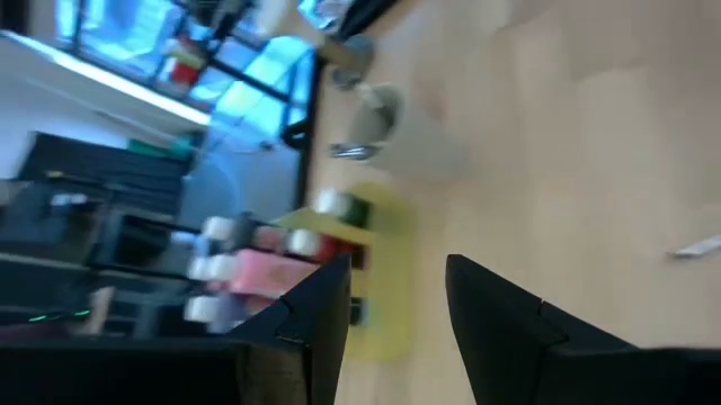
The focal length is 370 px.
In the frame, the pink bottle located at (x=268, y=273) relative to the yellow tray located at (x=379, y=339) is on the left.
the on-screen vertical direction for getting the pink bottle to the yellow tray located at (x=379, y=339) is down
